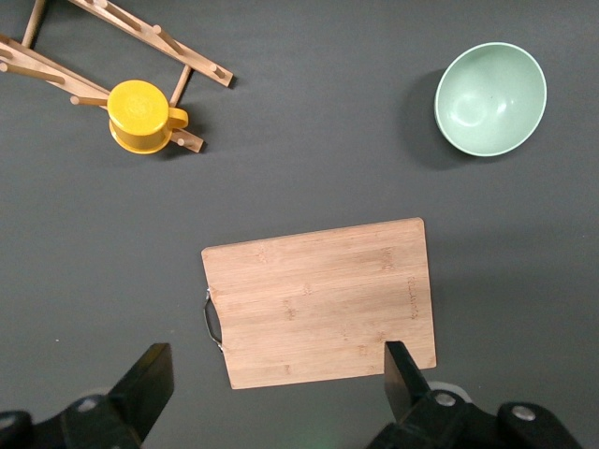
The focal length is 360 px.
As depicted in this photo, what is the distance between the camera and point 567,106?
0.489 m

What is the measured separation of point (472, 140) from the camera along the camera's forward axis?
483mm

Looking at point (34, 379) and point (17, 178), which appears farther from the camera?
point (34, 379)

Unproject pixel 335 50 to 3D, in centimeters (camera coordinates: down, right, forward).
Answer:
(-24.3, 4.5, 49.0)

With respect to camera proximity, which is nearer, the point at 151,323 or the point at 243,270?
the point at 243,270

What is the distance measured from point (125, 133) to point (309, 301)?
0.335m

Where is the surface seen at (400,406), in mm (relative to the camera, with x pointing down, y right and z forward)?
(62, 34, 126)

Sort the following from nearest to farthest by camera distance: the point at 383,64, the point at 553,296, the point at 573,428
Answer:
the point at 383,64, the point at 553,296, the point at 573,428

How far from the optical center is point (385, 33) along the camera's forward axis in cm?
48.3

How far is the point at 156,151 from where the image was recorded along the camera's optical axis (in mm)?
480

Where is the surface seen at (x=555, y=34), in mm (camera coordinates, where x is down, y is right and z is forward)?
(-256, 333, 473)

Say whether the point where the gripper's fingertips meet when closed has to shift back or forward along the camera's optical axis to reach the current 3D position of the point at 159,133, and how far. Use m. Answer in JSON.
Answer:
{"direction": "forward", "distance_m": 0.273}

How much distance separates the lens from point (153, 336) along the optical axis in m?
0.589

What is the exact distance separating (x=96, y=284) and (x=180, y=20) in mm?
417

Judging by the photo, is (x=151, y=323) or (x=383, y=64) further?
(x=151, y=323)

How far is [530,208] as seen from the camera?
518 millimetres

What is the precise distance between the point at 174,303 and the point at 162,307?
0.022m

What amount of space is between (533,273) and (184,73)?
581 mm

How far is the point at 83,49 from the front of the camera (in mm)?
505

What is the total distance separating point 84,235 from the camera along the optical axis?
0.560 metres

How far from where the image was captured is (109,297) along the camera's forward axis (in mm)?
579

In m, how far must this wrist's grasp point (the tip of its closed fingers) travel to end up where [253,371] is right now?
0.453

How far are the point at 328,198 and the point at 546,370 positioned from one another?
43.9cm

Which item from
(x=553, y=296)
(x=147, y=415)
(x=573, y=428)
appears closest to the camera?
(x=147, y=415)

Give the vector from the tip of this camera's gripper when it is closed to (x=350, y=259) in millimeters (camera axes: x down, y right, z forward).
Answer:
(-17, 81, 368)

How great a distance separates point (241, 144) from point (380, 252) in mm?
253

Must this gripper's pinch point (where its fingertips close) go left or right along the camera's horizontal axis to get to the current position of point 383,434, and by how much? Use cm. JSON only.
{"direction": "right", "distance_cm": 2.9}
